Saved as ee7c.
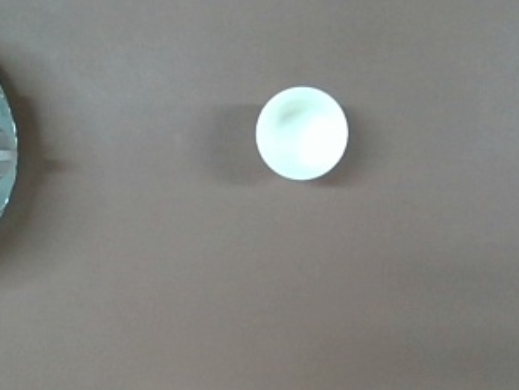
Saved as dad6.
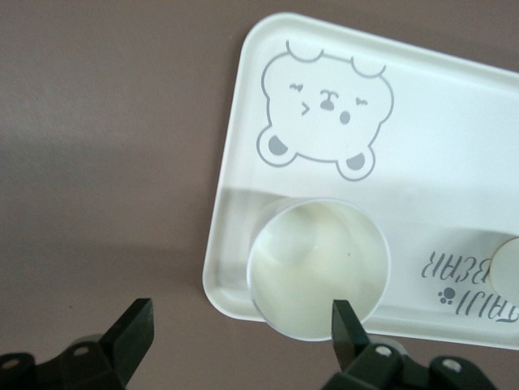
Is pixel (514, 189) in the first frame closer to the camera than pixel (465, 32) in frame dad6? no
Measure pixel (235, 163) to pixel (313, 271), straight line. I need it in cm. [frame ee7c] 13.1
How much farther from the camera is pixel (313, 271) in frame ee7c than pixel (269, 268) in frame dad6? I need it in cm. 42.1
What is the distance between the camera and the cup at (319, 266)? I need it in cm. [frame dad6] 23.5
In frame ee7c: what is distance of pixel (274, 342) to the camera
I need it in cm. 65.9
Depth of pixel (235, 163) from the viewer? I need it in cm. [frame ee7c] 65.0
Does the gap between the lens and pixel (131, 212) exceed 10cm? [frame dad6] yes
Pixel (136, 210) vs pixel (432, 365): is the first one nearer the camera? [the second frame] no
